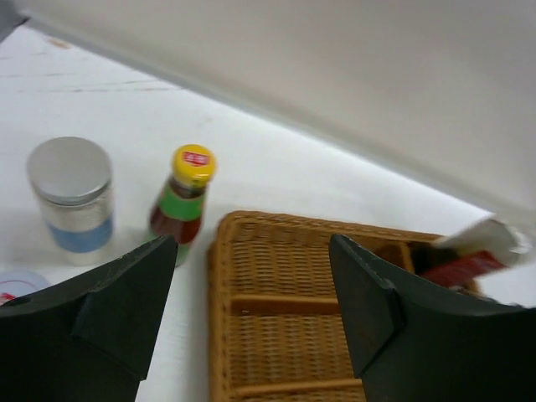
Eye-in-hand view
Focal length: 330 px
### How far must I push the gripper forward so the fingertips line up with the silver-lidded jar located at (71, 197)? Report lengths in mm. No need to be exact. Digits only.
74

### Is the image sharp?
No, it's rather blurry.

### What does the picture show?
Two dark gripper fingers are over a white surface with a brown divided basket, a yellow-capped bottle, a silver-lidded container and a few other items.

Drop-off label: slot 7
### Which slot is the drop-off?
Slot 7

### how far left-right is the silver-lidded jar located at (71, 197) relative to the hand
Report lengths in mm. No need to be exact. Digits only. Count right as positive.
-135

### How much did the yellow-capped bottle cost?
I can't tell its price from the photo.

